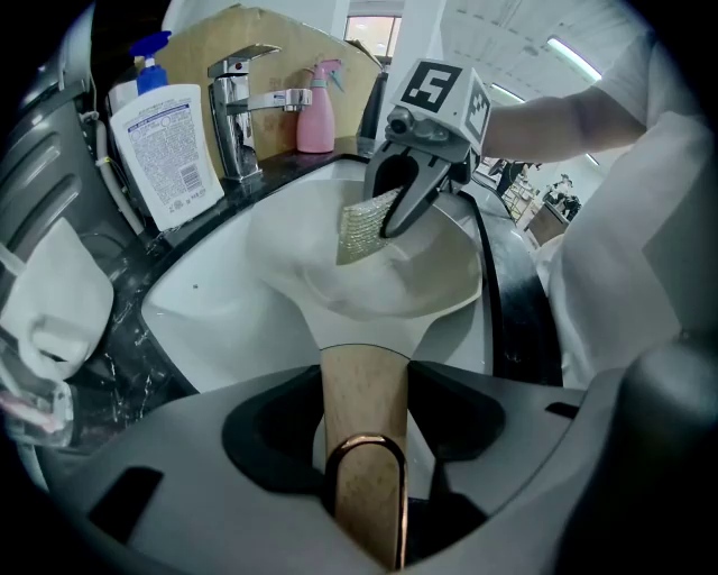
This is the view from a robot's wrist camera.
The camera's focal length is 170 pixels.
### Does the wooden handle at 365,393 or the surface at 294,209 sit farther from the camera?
The surface at 294,209.

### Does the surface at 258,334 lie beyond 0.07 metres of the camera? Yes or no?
Yes.

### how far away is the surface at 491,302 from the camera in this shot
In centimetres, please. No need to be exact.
14 centimetres.

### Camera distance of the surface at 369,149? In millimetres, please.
379 millimetres.

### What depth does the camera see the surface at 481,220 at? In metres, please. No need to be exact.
0.23 metres.

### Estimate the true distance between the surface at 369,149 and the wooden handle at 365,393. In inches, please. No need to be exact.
20 inches.

